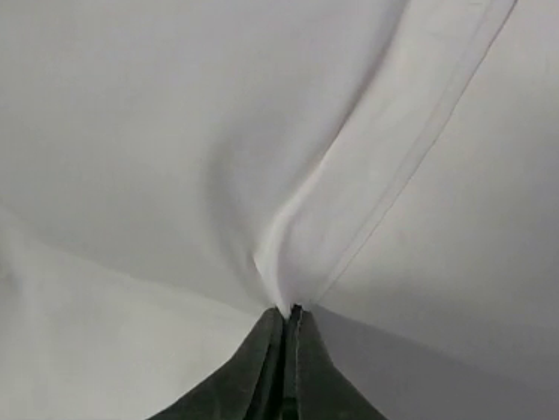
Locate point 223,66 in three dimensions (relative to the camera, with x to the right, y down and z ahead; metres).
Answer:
(-0.013, -0.034, 0.142)

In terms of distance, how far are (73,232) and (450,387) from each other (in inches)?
4.30

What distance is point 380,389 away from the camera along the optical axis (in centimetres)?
14.7

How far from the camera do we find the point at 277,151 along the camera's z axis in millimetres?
142

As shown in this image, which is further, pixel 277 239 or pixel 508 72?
pixel 277 239

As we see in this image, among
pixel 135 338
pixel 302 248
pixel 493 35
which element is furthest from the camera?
pixel 135 338

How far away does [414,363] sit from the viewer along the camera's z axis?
0.468ft

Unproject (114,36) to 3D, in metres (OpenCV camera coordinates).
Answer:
(-0.041, -0.043, 0.150)

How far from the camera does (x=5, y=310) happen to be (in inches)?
7.12

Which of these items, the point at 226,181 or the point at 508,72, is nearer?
the point at 508,72

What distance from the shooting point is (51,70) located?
0.511 ft

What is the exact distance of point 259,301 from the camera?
154 mm

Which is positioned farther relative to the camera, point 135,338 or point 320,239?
point 135,338

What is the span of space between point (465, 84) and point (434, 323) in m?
0.056

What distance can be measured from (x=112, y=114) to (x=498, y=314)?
107mm

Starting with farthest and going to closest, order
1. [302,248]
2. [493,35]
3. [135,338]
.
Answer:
[135,338] > [302,248] > [493,35]

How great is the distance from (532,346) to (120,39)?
0.124m

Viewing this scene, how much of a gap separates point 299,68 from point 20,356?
12.4cm

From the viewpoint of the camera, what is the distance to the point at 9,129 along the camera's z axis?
0.531 feet

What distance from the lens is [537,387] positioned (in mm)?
135

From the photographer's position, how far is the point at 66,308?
17.4 cm

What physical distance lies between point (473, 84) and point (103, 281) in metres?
0.112

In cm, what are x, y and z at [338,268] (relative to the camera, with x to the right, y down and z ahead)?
(1.4, 1.4, 14.2)
